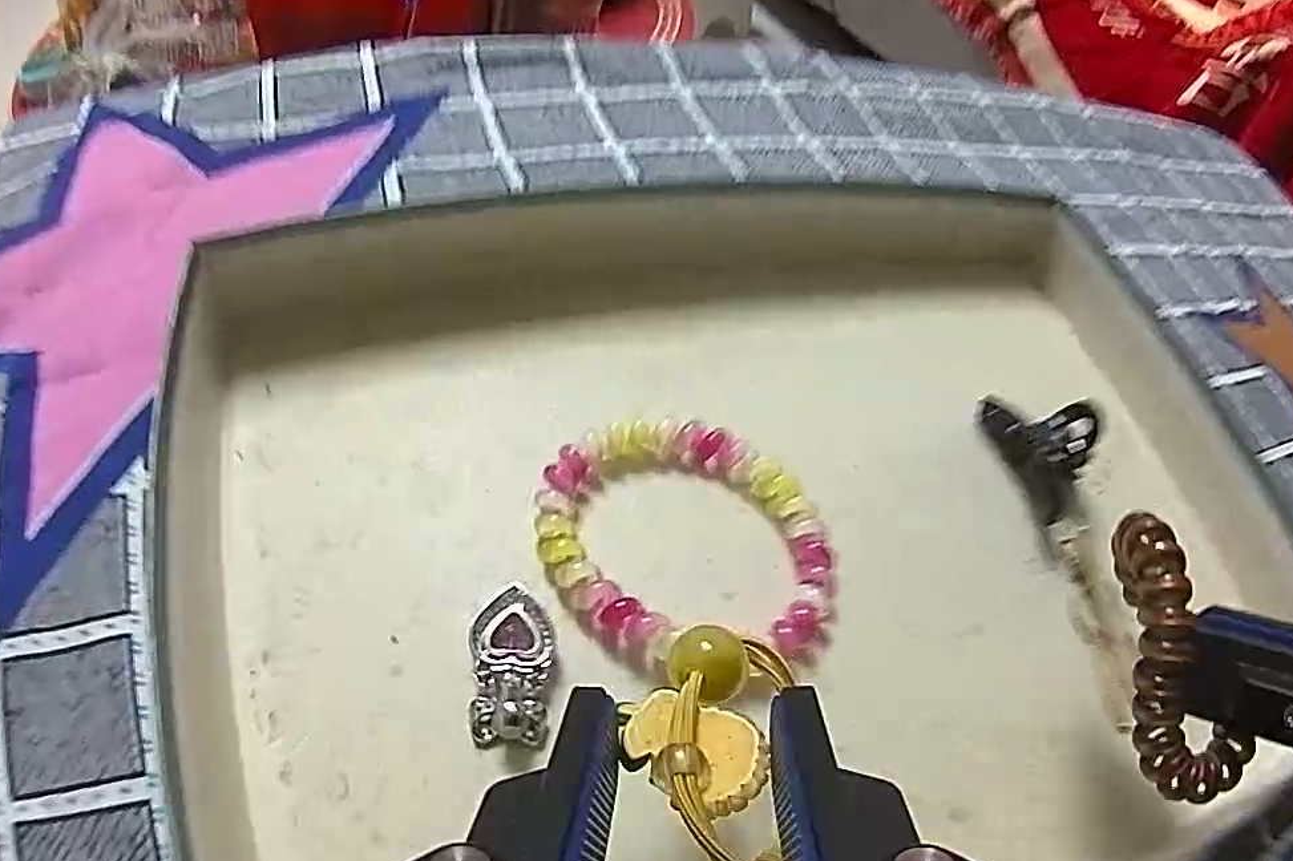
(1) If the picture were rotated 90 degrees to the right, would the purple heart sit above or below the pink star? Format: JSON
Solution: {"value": "below"}
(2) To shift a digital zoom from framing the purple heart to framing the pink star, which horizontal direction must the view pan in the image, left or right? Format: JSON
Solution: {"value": "left"}
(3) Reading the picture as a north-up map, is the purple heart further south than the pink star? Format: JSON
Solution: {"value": "yes"}
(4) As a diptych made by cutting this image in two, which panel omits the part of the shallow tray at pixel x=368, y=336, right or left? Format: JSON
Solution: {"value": "right"}
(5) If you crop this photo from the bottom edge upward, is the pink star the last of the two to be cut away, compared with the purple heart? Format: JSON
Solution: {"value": "yes"}
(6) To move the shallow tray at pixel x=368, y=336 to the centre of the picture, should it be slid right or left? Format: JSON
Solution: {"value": "right"}
